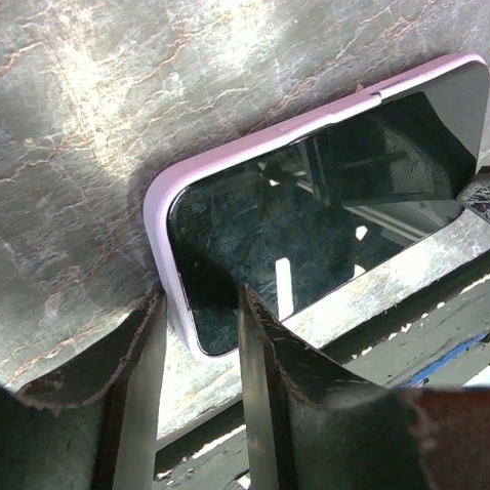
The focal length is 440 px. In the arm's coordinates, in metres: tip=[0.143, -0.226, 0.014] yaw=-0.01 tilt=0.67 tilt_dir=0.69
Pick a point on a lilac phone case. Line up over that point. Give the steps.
Lilac phone case: at (258, 144)
Going straight down, the gripper lands at: (201, 300)
Offset right in the image ~ 0.019 m
Offset up in the image ~ 0.051 m
Image right, in the arm's axes = (cos(yaw), sin(yaw)) = (cos(-0.01), sin(-0.01)) = (1.000, -0.010)
Image up, in the arm's axes = (-sin(yaw), cos(yaw)) = (0.010, 1.000)
Move = offset right * image right + offset up * image up = 0.019 * (1.000, -0.010) + 0.051 * (0.010, 1.000) = (0.020, 0.051) m
New position = tip + move = (0.143, -0.226) + (0.020, 0.051) = (0.163, -0.175) m
Length of the move = sqrt(0.020**2 + 0.051**2) = 0.055 m
Lined up already (within 0.02 m)? 0.055 >= 0.02, so no
